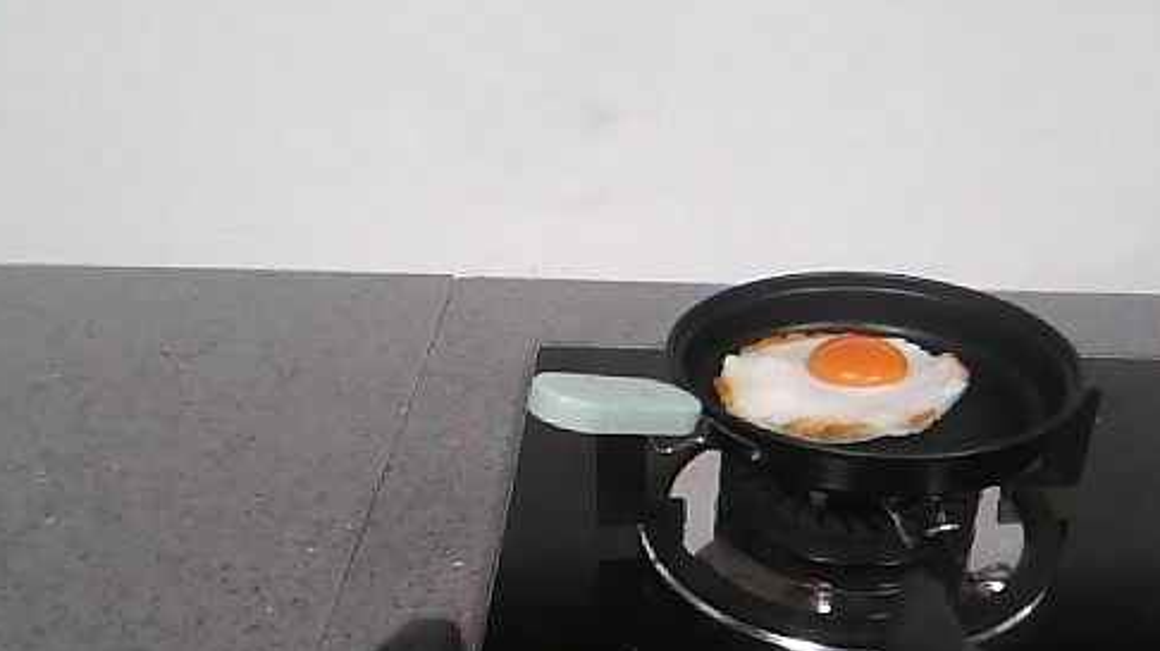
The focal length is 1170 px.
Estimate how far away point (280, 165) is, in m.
0.692
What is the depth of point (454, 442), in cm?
57.0
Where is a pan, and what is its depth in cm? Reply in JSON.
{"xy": [1029, 385], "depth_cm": 47.5}
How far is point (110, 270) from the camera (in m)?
0.722
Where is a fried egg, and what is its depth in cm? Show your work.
Location: (843, 385)
Opposite edges: (714, 387), (965, 387)
Size in the image = 965 - 714 = 251 px
Physical size ≈ 10.2 cm
Distance = focal length × physical size / size in the image = 1170 × 10.2 / 251 = 47.5 cm
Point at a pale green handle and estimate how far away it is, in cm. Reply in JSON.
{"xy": [612, 404], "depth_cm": 37.5}
